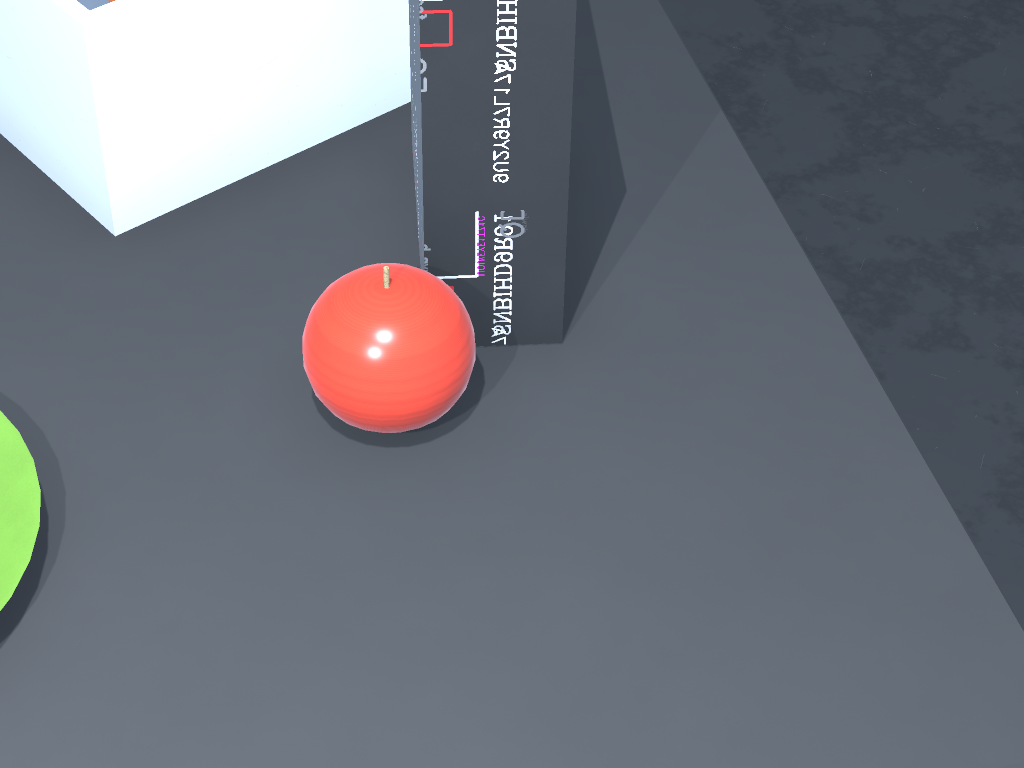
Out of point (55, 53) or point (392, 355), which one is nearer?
point (392, 355)

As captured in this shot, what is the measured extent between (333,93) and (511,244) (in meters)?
0.191

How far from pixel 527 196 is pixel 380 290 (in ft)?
0.256

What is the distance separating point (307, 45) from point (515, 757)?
40.7 centimetres

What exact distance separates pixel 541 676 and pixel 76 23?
36.7cm

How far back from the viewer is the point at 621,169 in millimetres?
1015

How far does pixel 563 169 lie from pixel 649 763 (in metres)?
0.259

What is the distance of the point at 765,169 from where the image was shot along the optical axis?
244.4 cm

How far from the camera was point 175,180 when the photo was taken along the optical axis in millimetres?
975

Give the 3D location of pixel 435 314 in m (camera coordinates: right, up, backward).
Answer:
(-0.032, 0.029, -0.832)

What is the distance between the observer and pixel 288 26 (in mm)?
970

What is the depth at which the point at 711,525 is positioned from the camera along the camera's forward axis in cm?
83.1

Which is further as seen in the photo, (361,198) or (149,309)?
(361,198)

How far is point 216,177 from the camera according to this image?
0.993m

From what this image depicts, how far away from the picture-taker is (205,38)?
93.9 cm

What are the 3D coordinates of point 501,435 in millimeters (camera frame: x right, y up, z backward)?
(-5, -23, -869)

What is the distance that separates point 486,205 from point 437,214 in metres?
0.022

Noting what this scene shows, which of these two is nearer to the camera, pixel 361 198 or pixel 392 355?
pixel 392 355

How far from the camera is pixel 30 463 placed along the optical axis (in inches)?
32.17

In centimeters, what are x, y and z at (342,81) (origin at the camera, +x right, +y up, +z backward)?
(-8.7, 15.5, -101.5)

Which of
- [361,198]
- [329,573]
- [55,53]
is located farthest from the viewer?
[361,198]

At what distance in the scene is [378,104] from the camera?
1.042 metres

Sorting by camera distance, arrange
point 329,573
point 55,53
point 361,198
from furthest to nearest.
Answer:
1. point 361,198
2. point 55,53
3. point 329,573
